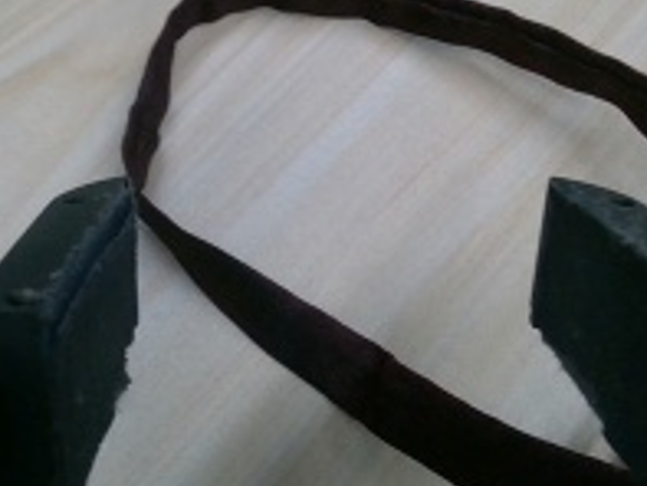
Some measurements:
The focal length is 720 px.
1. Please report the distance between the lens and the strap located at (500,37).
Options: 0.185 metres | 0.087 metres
0.185 metres
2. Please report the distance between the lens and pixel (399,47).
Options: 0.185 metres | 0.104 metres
0.185 metres
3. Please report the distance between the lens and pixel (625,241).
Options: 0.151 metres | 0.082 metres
0.082 metres
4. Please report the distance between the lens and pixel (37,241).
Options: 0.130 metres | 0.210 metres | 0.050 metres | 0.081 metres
0.081 metres
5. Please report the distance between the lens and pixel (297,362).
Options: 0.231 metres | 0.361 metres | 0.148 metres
0.148 metres
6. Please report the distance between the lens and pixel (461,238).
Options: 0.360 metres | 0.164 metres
0.164 metres
